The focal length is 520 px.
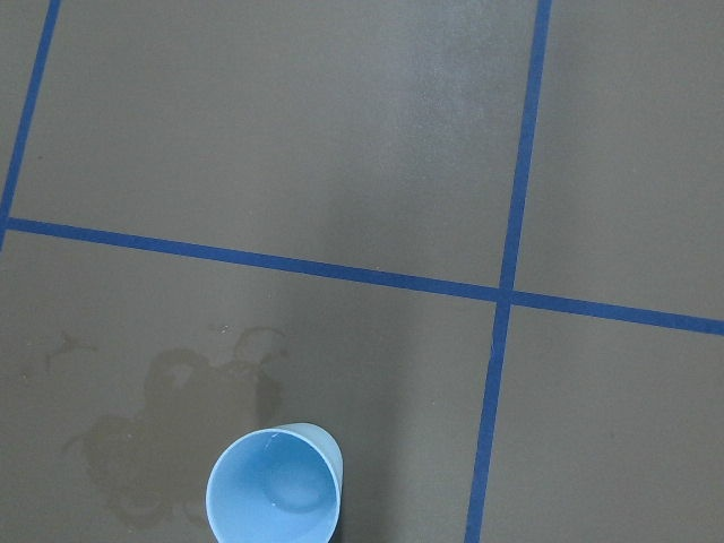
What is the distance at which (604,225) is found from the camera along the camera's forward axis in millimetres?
372

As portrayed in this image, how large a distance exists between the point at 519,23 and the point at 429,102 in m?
0.09

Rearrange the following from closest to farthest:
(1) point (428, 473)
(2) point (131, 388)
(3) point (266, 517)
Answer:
(3) point (266, 517) < (1) point (428, 473) < (2) point (131, 388)

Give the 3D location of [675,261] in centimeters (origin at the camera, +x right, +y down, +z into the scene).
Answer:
(21.9, -0.5, 36.4)

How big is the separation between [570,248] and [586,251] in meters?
0.01

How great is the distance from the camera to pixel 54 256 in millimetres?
414

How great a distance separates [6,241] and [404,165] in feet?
1.07

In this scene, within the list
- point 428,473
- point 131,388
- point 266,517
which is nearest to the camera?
point 266,517

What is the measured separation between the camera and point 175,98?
0.42 metres

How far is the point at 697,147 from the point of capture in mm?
371

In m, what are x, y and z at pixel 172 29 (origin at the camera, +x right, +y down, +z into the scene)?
(-0.155, -0.196, 0.425)

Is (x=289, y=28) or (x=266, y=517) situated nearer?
(x=266, y=517)

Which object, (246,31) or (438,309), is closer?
(438,309)

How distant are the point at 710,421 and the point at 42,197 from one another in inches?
20.64

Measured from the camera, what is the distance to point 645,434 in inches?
13.95

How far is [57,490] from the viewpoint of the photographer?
393 millimetres

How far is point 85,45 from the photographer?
43.2cm

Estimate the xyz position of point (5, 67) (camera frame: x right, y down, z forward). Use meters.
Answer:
(-0.302, -0.171, 0.438)

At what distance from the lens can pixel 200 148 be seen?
16.18 inches

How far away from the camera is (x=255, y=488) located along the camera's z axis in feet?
1.14

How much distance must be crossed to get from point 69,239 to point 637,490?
45.7cm

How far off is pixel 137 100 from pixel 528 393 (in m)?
0.38

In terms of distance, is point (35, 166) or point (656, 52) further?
point (35, 166)
